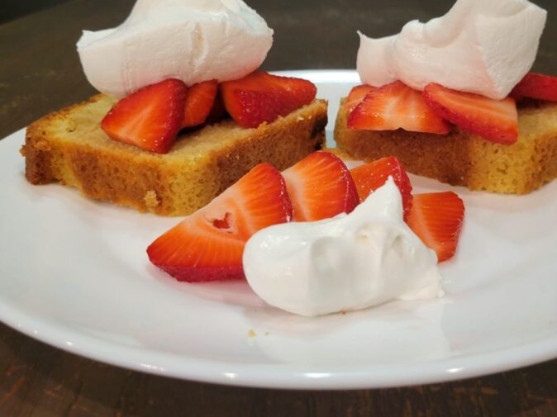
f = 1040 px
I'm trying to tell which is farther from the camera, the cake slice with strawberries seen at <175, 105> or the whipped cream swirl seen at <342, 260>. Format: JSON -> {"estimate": "cake slice with strawberries"}
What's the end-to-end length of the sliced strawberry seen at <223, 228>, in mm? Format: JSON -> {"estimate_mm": 46}
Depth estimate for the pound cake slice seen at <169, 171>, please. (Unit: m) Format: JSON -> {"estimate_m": 0.363}
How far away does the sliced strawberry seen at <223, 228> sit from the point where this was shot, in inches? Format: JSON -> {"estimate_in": 12.8}
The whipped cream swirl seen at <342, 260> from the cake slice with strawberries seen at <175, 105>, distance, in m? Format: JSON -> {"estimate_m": 0.113}
